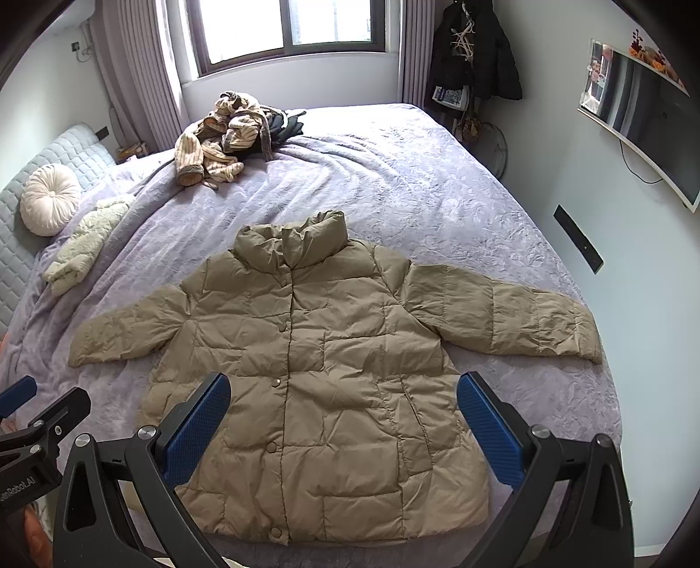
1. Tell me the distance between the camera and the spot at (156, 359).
422 millimetres
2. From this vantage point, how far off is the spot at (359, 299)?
452 millimetres
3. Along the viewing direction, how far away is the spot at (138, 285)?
571 millimetres
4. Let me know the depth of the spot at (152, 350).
431 millimetres
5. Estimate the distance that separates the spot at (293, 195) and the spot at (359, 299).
411 millimetres
